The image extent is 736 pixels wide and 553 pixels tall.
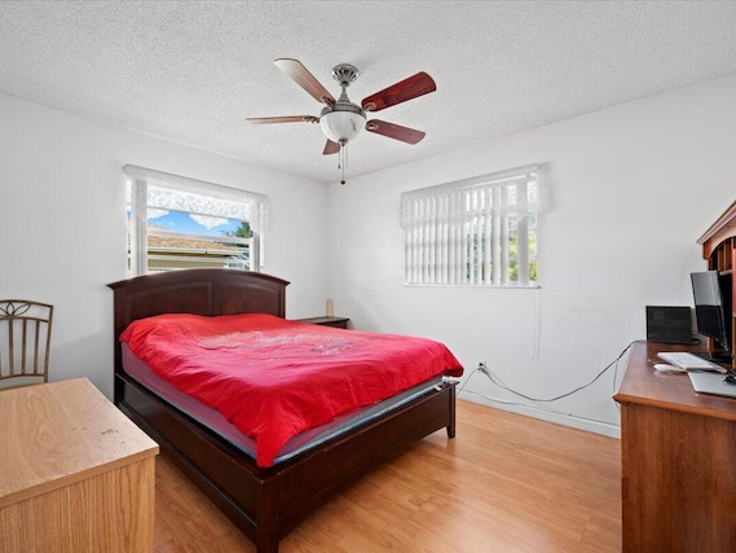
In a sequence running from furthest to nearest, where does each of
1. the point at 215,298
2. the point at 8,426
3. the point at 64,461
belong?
the point at 215,298 > the point at 8,426 > the point at 64,461

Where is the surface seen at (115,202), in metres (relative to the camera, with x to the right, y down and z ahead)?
(-2.29, -0.67, 3.07)

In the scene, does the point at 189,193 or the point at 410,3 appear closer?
the point at 410,3

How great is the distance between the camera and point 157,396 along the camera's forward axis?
2325mm

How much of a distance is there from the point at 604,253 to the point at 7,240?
185 inches

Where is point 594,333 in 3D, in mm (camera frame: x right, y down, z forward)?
(1880, 475, 3017)

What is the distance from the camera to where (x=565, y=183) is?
3142mm

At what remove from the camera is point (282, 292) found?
14.2 feet

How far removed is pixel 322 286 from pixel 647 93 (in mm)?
3895

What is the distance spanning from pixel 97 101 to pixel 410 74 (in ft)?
7.94

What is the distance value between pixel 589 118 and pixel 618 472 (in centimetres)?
270

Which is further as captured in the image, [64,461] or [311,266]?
[311,266]

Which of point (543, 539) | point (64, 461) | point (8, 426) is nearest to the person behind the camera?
point (64, 461)

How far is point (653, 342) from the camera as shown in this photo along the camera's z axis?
2.60m

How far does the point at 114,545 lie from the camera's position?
2.59 ft

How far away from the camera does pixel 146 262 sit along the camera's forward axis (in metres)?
3.32

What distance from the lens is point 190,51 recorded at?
81.6 inches

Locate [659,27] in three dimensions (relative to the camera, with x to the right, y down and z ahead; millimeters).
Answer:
(1596, -1368, 2008)

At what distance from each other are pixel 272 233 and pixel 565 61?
3.32 metres

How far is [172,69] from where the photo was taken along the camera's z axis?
2246 mm

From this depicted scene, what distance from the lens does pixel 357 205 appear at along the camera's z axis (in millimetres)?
4705

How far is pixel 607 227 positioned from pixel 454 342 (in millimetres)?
1734

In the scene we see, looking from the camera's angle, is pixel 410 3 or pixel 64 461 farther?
pixel 410 3
